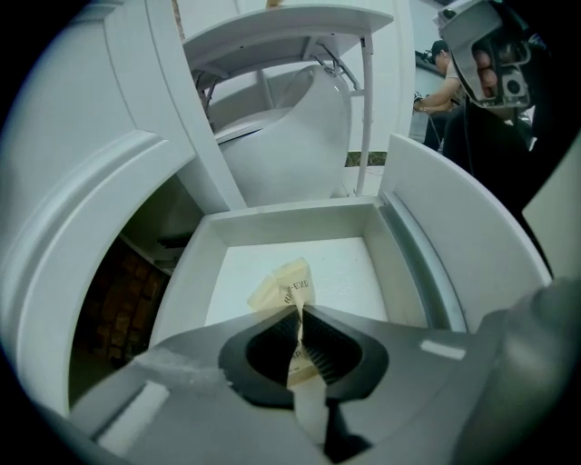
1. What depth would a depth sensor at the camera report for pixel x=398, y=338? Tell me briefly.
Roughly 4.7 cm from the viewpoint.
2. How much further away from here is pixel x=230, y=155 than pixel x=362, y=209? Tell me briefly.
It's 23.4 cm deeper.
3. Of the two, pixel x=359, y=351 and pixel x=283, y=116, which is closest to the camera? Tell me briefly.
That would be pixel x=359, y=351.
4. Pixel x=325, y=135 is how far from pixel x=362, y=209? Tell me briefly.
Estimated: 39.1 cm.
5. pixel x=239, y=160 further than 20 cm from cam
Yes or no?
yes
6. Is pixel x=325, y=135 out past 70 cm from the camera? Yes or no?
no
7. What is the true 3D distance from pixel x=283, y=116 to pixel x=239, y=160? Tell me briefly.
About 19.7 cm apart.
